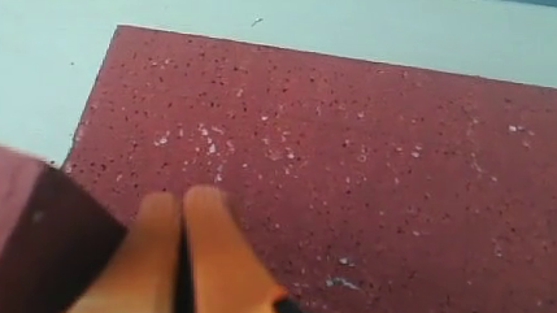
I need to line up with the speckled brick at (426, 205). How far sideways?

3.8 inches right

tcp to the speckled brick at (426, 205) along the approach axis, how far

4.8 inches

